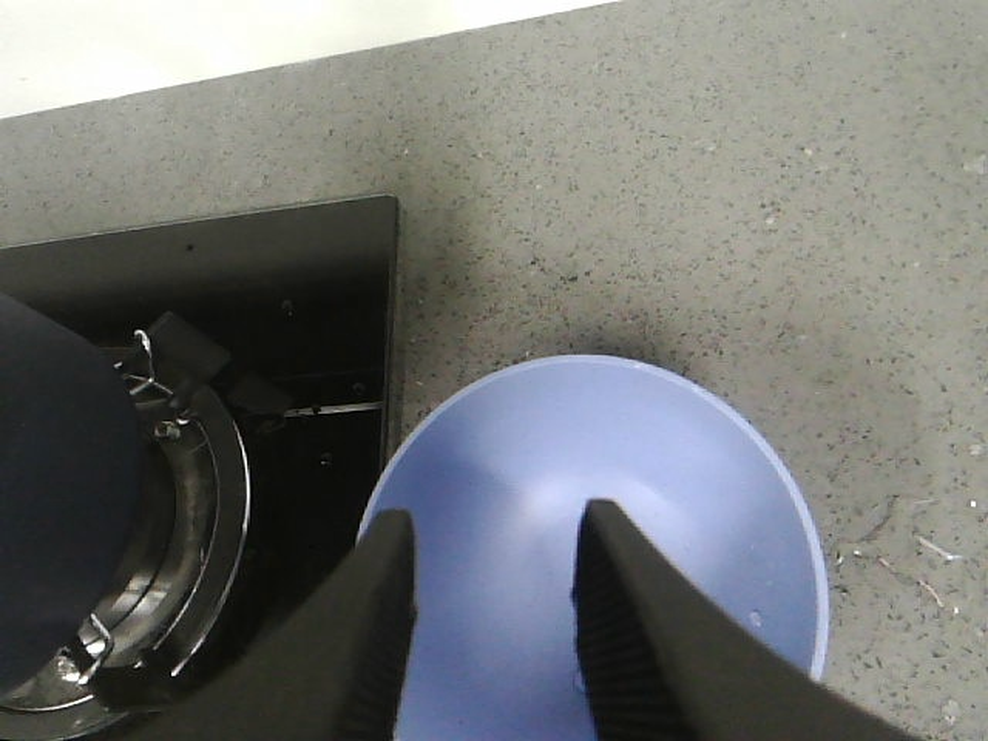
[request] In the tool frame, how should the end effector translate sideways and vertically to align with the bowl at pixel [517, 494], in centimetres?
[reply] right by 0.9, down by 9.2
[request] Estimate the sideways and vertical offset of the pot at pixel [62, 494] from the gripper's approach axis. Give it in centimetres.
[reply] left by 14.4, down by 6.2
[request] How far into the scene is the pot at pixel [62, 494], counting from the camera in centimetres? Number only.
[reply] 25.4
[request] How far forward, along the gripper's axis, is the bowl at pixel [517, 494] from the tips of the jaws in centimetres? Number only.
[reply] 17.2
